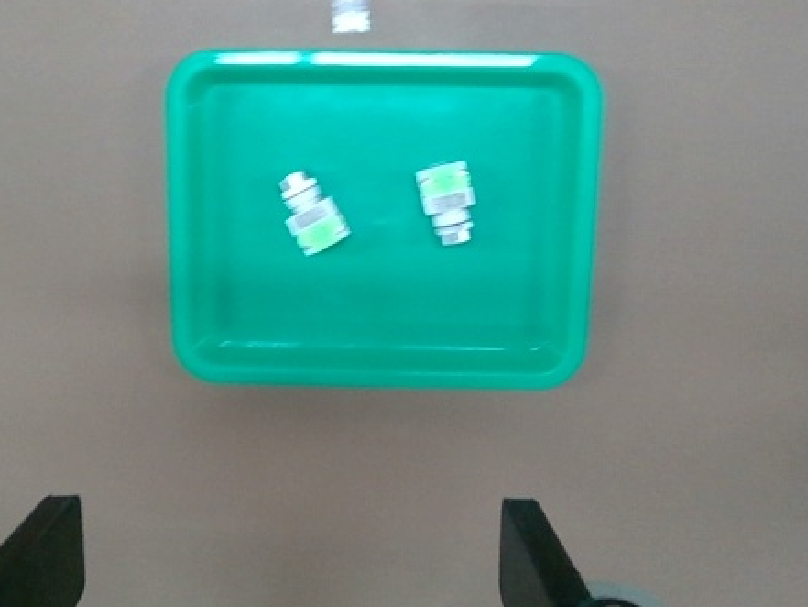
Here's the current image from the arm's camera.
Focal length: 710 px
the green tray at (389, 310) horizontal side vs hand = right
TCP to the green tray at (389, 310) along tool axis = 43.5cm
